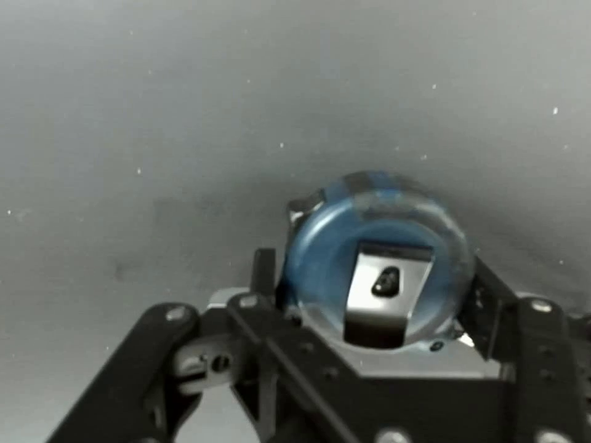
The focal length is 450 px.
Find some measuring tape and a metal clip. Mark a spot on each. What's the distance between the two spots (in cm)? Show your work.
Measuring tape: pixel (379, 262), depth ≈ 13.9 cm
Metal clip: pixel (379, 311), depth ≈ 14.6 cm
Difference in the image plane ≈ 1.7 cm
Depth difference = 14.6 − 13.9 = 0.7 cm
Total distance = √(difference in the image plane² + depth difference²) = √(1.7² + 0.7²) = 1.8 cm
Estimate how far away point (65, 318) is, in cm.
23.0
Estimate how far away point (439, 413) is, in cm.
8.6
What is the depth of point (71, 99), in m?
0.193
